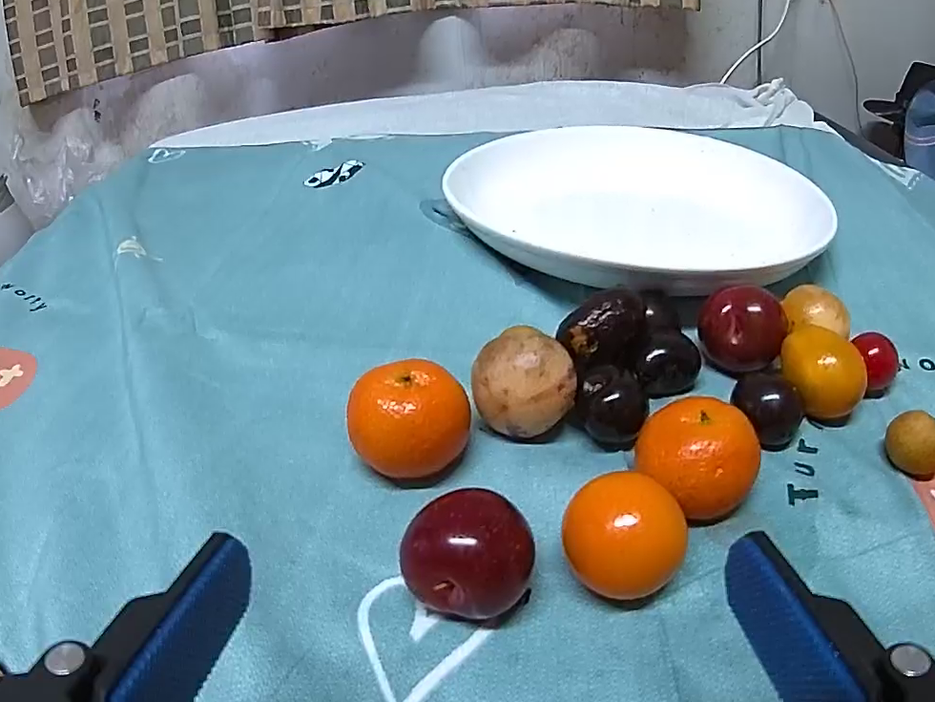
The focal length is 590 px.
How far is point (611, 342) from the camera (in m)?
0.234
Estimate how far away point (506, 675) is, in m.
0.151
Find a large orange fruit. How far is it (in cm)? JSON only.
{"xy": [626, 527], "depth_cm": 16.0}
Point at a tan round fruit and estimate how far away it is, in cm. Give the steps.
Pixel: (525, 372)
Opposite edges: (485, 420), (561, 345)
Apparent span = sqrt((561 - 485)**2 + (420 - 345)**2) = 107 px
True span ~ 4.0 cm
Distance = focal length * true span / apparent span = 590 * 4.0 / 107 = 22.1 cm
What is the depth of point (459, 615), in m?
0.163
